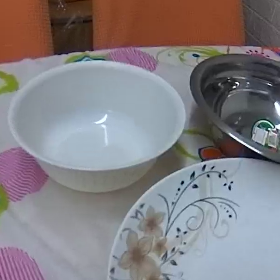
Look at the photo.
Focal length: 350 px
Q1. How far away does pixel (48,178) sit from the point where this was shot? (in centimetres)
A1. Its depth is about 24.0 cm.

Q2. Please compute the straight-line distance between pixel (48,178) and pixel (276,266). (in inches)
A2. approx 6.7 in

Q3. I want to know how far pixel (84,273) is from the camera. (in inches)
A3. Roughly 7.4 in.

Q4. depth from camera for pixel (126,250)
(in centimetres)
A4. About 17.6 cm from the camera.

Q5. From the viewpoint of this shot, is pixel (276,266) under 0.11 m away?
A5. No

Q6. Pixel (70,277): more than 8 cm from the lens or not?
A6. Yes

